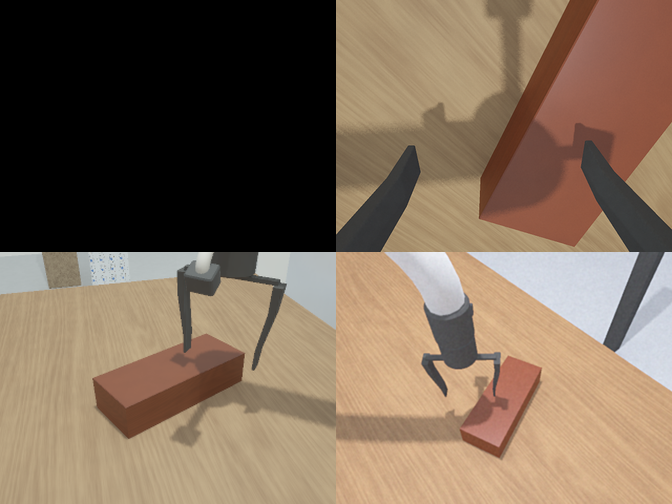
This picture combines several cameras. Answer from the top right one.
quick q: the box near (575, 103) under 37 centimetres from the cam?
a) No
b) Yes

b

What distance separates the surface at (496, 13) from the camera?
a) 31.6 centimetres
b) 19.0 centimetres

b

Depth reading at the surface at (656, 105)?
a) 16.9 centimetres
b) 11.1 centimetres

a

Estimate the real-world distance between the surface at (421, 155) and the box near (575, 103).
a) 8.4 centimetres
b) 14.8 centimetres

b

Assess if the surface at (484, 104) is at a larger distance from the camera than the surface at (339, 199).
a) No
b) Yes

a

